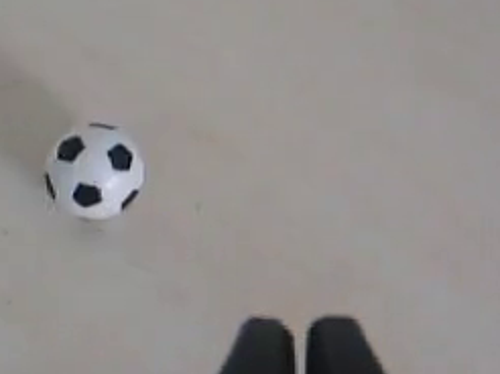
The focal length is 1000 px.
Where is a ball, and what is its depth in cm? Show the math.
Pixel: (94, 167)
Opposite edges: (75, 213), (118, 128)
Size in the image = √((118 − 75)² + (213 − 128)²) = 95 px
Real size ≈ 3.4 cm
Depth = focal length × real size / size in the image = 1000 × 3.4 / 95 = 35.8 cm
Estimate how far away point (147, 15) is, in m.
0.435
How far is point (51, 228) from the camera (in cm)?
37.4
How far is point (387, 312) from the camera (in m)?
0.370
